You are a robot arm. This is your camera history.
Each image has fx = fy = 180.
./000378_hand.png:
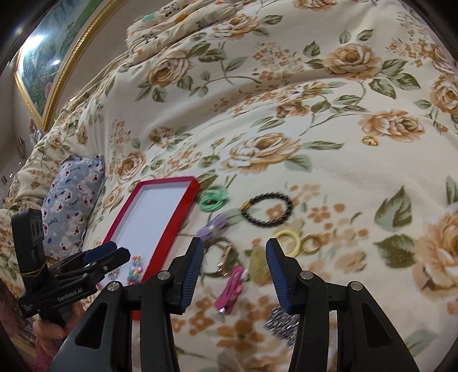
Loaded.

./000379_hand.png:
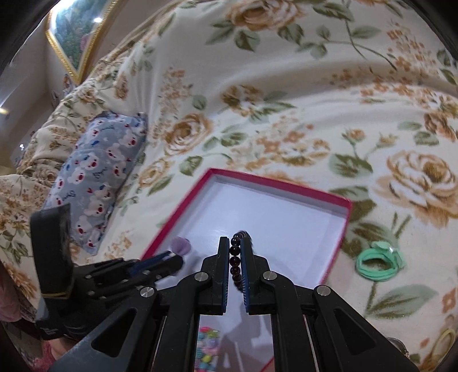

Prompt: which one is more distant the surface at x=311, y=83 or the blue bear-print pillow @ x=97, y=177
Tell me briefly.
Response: The blue bear-print pillow @ x=97, y=177, I'd say.

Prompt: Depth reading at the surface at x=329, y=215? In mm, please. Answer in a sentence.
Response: I'd say 173 millimeters.

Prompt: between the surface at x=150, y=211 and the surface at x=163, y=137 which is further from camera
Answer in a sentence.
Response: The surface at x=163, y=137 sits farther back.

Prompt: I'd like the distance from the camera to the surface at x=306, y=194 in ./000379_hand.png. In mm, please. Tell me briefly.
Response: About 185 millimeters.

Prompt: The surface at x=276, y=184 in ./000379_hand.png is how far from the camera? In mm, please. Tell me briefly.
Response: Somewhere near 207 millimeters.

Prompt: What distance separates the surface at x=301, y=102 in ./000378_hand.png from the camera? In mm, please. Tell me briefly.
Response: Approximately 363 millimeters.

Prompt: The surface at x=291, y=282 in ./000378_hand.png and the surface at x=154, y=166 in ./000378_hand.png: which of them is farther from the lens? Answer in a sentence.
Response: It would be the surface at x=154, y=166 in ./000378_hand.png.

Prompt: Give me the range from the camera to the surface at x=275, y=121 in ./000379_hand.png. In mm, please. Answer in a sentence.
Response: The surface at x=275, y=121 in ./000379_hand.png sits about 331 millimeters away.

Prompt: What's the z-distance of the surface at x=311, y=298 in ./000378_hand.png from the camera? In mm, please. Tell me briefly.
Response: Approximately 60 millimeters.

